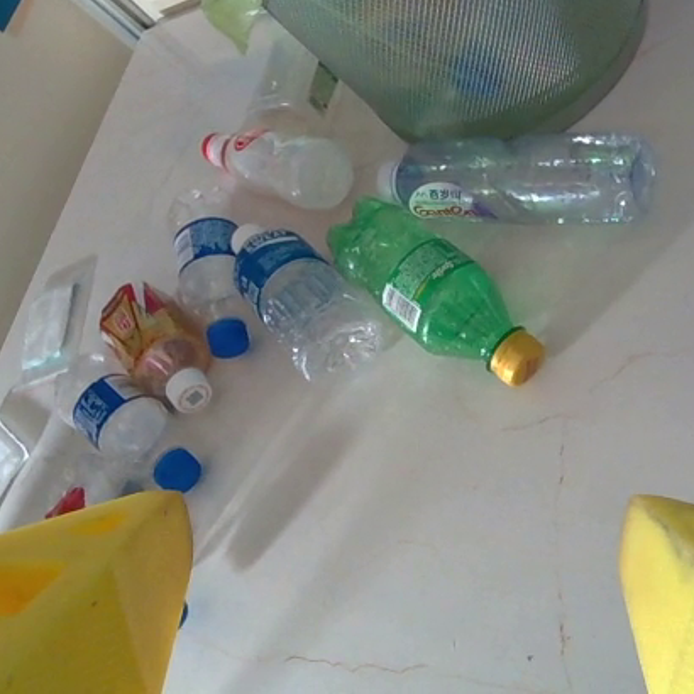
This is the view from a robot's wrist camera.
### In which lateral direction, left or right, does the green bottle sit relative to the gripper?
right

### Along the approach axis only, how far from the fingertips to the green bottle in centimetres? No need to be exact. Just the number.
28

